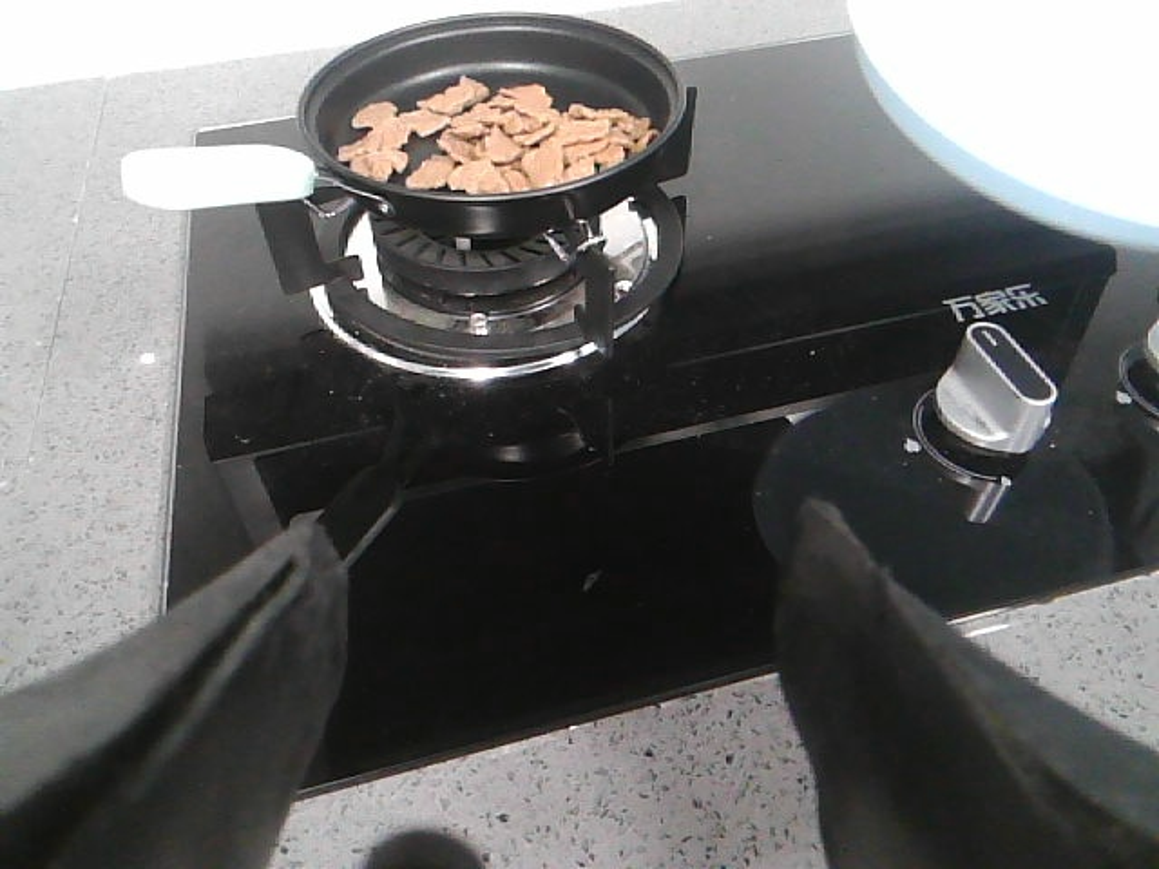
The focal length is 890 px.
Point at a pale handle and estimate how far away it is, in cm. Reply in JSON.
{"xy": [174, 180], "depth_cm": 28.5}
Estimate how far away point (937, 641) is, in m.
0.082
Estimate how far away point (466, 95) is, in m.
0.420
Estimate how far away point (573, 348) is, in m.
0.387
